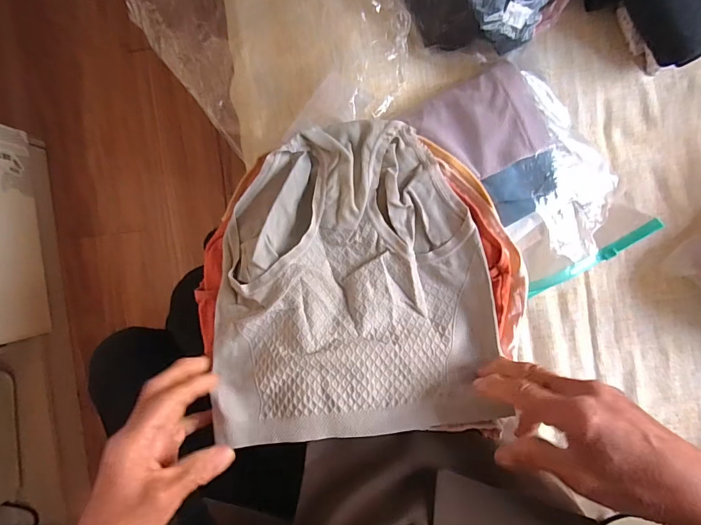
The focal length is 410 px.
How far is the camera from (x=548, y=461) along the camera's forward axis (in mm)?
300

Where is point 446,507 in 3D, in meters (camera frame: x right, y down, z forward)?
(0.072, 0.185, 0.308)

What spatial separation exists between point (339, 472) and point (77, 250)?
91.2 cm

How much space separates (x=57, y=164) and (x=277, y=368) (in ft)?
3.013

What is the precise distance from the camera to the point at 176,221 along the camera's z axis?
37.92 inches

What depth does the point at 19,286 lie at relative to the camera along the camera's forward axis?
0.875 meters

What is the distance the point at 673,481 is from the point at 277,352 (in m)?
0.295

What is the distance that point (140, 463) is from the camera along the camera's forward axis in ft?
1.002

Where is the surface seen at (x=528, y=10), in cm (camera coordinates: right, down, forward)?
(17.0, -24.1, 39.1)

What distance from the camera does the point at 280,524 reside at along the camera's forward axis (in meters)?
0.345

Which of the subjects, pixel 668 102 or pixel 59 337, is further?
pixel 59 337

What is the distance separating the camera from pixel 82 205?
95.1cm

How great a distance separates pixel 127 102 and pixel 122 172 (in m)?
0.159

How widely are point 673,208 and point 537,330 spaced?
0.190 m

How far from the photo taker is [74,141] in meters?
0.951

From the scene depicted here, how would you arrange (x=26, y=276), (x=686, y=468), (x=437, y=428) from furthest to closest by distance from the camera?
(x=26, y=276) > (x=437, y=428) > (x=686, y=468)

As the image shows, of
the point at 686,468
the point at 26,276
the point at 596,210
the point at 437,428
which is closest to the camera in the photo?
the point at 686,468

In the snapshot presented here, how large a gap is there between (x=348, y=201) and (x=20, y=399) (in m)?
0.957

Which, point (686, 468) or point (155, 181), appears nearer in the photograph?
point (686, 468)

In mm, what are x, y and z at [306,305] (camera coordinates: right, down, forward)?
(-40, 39, 370)

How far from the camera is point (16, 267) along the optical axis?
0.865 metres

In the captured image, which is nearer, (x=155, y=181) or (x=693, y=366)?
(x=693, y=366)

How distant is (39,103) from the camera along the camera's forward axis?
944mm
